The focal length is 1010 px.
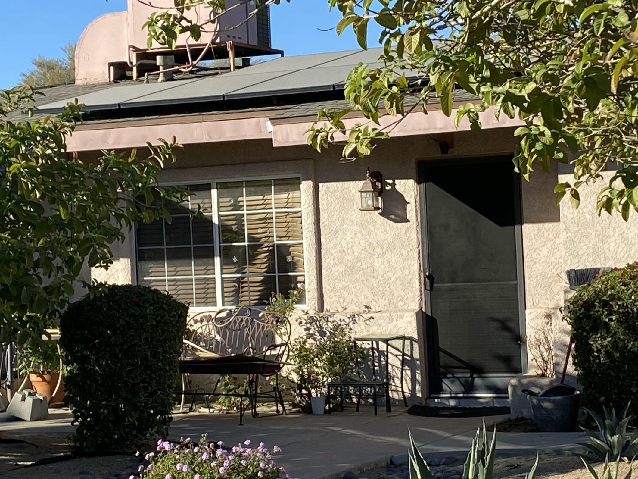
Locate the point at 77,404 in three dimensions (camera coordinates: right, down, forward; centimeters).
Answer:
(-188, 128, 795)

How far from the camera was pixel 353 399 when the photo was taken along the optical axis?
10.5 metres

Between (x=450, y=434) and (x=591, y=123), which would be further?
(x=450, y=434)

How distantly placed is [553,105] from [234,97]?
7212mm

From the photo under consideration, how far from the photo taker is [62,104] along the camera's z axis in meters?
11.5

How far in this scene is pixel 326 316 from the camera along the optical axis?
34.9 feet

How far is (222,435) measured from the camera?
8944mm

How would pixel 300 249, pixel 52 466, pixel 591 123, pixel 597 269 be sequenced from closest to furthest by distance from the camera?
pixel 591 123, pixel 52 466, pixel 597 269, pixel 300 249

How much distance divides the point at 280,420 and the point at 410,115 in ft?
10.6

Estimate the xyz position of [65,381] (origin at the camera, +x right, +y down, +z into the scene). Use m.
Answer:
(-1.98, 1.11, 8.02)

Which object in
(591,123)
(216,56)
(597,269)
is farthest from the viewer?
(216,56)

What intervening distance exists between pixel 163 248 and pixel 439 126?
4.03 metres

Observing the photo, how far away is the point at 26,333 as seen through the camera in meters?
6.10

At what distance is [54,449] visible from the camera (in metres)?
8.69

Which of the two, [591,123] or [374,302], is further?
[374,302]

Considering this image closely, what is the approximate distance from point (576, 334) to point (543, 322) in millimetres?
1728

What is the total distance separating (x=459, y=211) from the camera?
34.2 ft

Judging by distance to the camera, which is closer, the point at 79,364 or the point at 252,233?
the point at 79,364

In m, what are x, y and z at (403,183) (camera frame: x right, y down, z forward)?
(0.88, -0.58, 10.49)

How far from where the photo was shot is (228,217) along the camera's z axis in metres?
11.2

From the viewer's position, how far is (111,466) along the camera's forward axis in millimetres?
7548

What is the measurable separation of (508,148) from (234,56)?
203 inches

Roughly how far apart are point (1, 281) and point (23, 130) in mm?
1233
